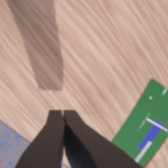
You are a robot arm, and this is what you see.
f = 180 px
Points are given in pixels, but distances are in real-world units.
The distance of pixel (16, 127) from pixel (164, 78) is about 13 cm.
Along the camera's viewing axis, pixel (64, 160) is 15 cm out.
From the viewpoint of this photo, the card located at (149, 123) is 16 cm away.
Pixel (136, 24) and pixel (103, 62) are 4 cm apart.
